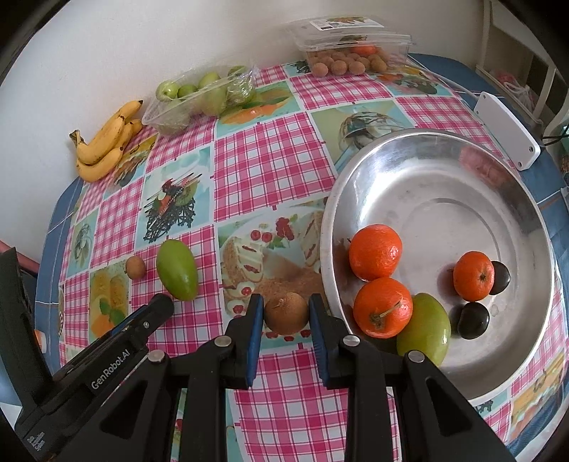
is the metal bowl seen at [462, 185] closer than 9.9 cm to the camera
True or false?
false
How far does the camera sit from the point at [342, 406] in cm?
roughly 12.1 cm
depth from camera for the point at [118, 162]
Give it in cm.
roughly 31.8 cm
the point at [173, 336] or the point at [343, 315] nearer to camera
the point at [343, 315]
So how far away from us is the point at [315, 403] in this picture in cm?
roughly 12.7 cm
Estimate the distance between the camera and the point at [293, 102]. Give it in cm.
roughly 23.8 cm
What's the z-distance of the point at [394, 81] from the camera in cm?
roughly 22.2 cm
